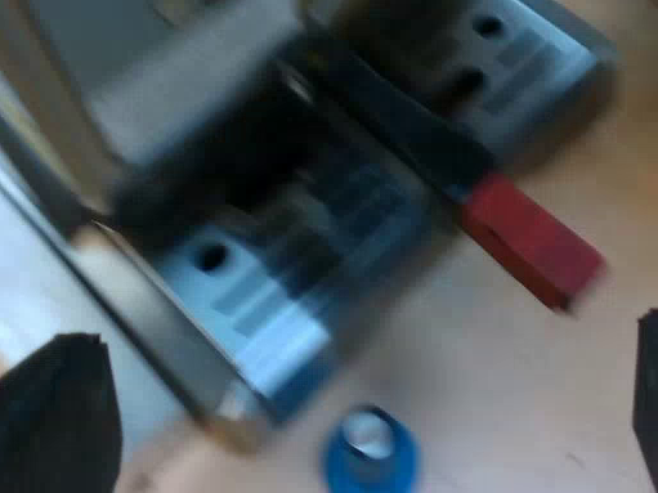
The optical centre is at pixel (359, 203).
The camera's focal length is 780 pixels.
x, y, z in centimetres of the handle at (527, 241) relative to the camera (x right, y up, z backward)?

(5.5, -1.2, -25.6)

